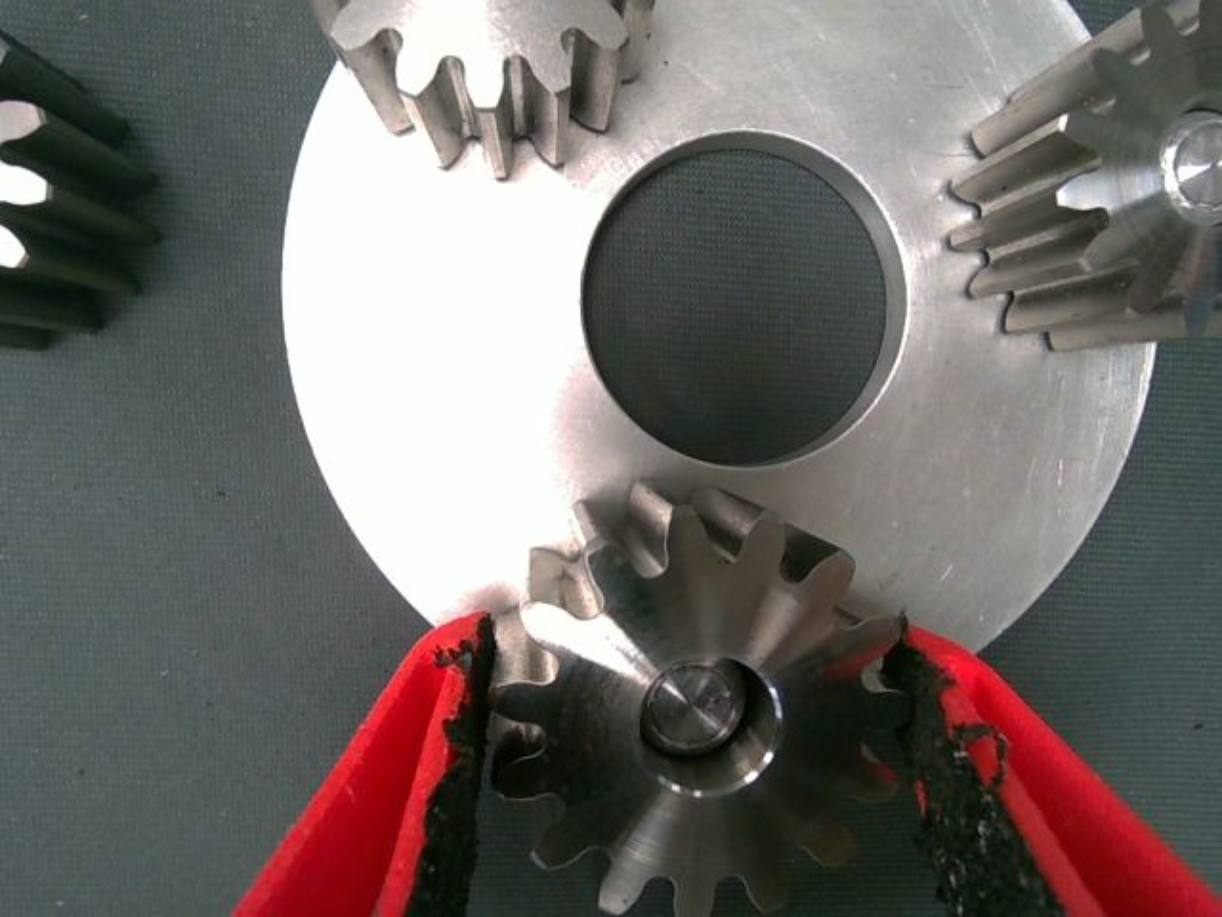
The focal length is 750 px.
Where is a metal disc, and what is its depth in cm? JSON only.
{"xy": [461, 411], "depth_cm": 11.2}
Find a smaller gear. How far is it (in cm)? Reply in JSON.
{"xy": [489, 71], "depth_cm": 8.6}
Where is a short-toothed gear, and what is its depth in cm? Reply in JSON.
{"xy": [701, 698], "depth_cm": 8.5}
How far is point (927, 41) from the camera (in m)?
0.114
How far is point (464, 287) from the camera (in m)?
0.110
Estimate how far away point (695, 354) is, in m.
0.120
